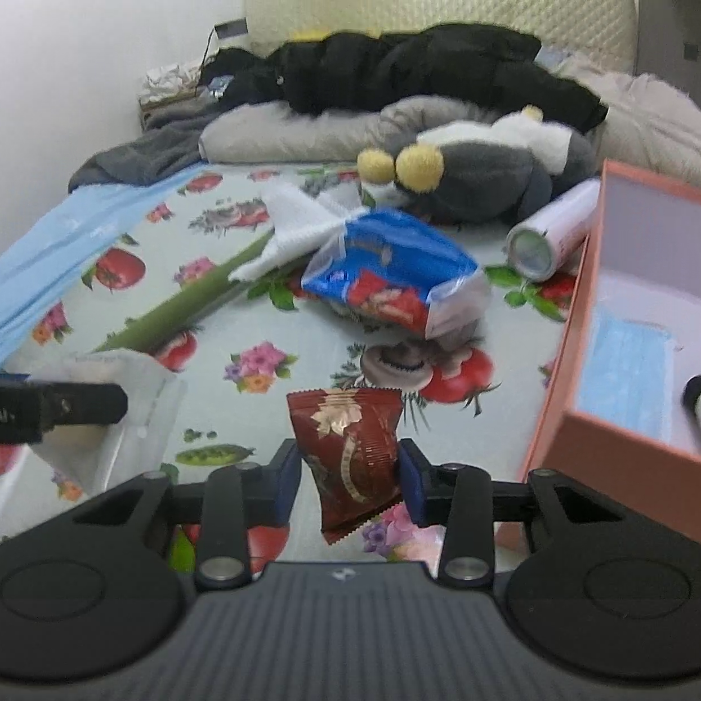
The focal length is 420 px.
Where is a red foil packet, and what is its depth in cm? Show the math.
Pixel: (343, 428)
Opposite edges: (342, 389), (366, 519)
Apparent size = sqrt((366 - 342)**2 + (519 - 389)**2) = 132 px
Actual size ~ 4.6 cm
Depth = focal length * actual size / apparent size = 420 * 4.6 / 132 = 14.6 cm
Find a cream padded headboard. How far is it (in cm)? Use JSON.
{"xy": [275, 26], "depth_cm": 148.6}
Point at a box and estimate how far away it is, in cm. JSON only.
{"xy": [672, 255], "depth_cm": 32.5}
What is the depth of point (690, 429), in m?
0.229
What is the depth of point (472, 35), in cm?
69.0
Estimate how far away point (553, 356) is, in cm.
30.7
